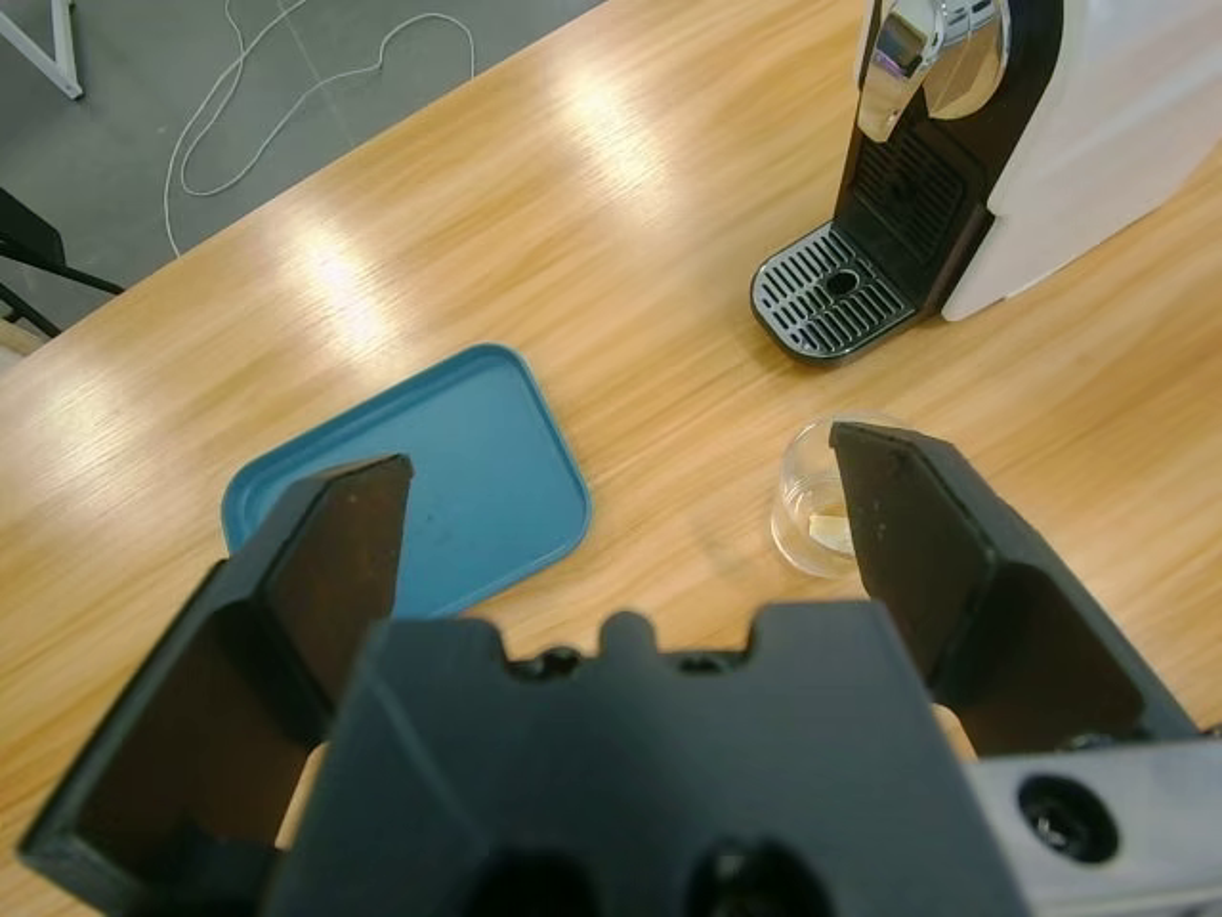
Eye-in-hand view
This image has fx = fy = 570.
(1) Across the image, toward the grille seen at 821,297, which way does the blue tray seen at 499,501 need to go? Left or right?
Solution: right
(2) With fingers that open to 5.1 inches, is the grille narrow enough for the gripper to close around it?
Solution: yes
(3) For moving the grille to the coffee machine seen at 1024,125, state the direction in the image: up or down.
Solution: up
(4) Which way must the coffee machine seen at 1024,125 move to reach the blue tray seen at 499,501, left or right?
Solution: left
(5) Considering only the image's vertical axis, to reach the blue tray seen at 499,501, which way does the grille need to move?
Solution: down
